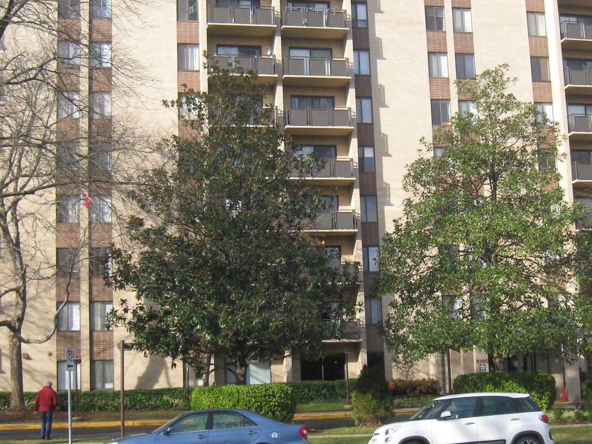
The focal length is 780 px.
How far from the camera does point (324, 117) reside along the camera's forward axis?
38.4 meters

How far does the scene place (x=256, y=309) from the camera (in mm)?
24464

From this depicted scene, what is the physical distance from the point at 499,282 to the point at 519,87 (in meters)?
20.1

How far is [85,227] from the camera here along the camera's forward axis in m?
35.2

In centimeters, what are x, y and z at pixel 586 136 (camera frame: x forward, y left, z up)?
(4133, -1536, 454)

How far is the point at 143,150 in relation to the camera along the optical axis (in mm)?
19746

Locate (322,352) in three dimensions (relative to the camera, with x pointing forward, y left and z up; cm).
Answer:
(2699, -93, -451)

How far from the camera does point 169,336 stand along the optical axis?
26206 millimetres

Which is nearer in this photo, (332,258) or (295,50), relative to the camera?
(332,258)

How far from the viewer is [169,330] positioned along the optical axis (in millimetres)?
26193

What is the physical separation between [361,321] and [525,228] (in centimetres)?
1420

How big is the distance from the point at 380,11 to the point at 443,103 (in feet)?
19.2

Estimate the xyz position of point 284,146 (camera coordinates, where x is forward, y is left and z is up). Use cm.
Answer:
(2829, 40, 271)

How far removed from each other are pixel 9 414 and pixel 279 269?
1412cm

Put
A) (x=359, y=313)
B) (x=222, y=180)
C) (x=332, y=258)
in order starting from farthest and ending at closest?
(x=359, y=313) → (x=332, y=258) → (x=222, y=180)

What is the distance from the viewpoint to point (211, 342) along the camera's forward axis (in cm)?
2499

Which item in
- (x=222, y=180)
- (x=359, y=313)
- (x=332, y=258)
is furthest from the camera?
(x=359, y=313)

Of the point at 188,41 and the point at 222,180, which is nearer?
the point at 222,180

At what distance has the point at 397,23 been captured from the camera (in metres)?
40.8

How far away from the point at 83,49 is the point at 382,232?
21790 millimetres

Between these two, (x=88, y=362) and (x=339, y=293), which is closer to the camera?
(x=339, y=293)

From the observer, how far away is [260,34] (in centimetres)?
3980

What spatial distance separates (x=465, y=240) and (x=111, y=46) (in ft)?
55.4
